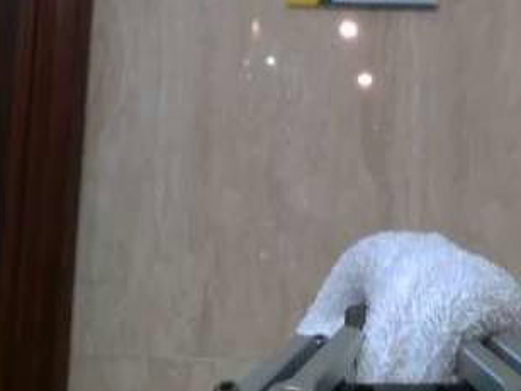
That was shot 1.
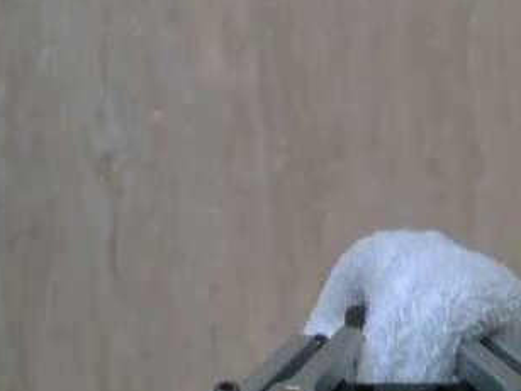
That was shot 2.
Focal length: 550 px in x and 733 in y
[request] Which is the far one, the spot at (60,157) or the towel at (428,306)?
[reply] The spot at (60,157)
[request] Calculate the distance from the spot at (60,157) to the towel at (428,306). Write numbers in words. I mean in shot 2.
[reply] Twenty-five centimetres
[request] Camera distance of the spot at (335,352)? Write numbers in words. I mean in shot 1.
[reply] Sixteen centimetres
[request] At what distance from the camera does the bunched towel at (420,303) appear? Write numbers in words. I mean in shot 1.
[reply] Sixteen centimetres
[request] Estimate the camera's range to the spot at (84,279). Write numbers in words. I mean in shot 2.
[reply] Thirty-five centimetres
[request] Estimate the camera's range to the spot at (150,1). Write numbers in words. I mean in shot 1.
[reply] Forty-seven centimetres
